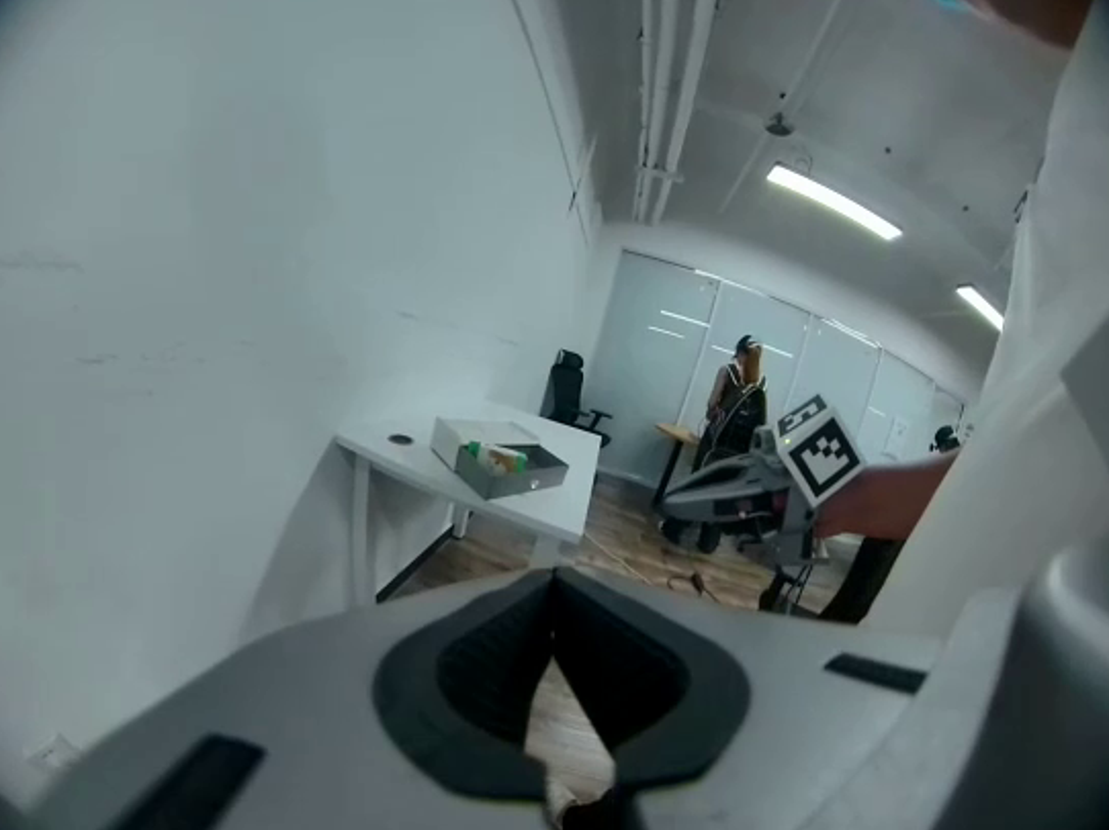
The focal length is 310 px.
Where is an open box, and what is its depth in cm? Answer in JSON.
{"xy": [522, 479], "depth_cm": 60.0}
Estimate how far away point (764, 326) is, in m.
2.624
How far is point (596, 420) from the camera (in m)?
3.088
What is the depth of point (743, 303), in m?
2.631
